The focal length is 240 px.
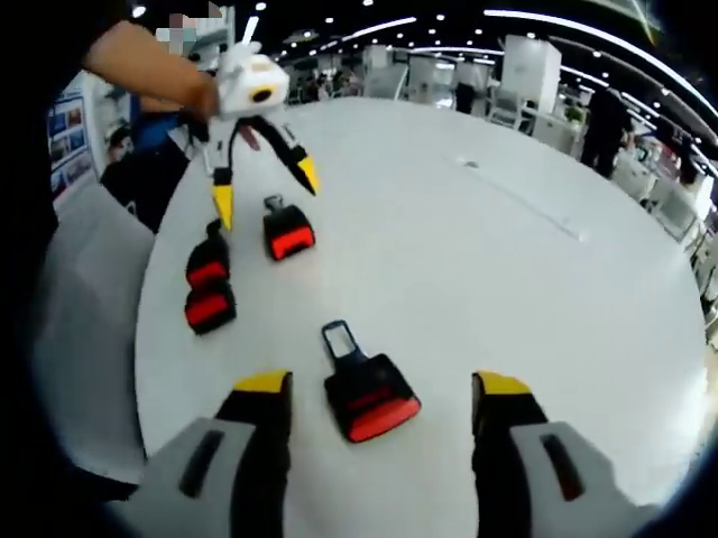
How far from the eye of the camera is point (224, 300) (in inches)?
7.20

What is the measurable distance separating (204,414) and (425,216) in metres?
0.320

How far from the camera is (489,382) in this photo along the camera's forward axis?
88 millimetres

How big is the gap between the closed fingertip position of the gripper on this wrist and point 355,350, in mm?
48

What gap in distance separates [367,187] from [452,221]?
0.465 ft

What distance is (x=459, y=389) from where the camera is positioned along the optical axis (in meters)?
0.150

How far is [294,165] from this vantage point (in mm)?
256

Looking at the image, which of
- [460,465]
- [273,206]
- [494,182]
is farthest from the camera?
[494,182]

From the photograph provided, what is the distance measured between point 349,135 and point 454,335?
598 mm

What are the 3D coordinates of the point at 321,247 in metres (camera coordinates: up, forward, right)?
(0.028, 0.260, -0.053)

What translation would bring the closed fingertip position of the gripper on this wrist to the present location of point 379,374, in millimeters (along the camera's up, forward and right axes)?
(-2, 13, 3)

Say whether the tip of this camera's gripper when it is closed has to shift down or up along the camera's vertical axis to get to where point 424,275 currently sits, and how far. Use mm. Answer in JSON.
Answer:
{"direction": "up", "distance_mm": 59}

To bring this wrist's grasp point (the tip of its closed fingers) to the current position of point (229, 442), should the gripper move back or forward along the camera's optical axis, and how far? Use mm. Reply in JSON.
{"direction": "back", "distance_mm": 75}

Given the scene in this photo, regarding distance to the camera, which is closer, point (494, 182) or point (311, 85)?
point (494, 182)

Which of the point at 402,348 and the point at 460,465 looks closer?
the point at 460,465

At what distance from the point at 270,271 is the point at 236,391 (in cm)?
17.2

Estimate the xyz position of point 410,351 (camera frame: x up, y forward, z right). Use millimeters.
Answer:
(-61, 174, 32)

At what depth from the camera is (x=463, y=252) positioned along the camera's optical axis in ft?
0.796

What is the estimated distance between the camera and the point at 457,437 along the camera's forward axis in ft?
0.411

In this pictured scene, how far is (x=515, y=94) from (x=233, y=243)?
3.246 m

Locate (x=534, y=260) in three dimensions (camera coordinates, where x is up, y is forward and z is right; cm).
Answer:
(1.4, 22.9, 19.4)

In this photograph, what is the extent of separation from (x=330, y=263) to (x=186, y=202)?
0.441 m

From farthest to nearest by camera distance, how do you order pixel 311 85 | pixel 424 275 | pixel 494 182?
pixel 311 85
pixel 494 182
pixel 424 275

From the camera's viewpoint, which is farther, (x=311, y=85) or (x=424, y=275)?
(x=311, y=85)

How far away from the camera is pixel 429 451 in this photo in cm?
12.1

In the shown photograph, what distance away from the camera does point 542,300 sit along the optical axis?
193mm

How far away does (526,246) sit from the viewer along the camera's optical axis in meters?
0.246
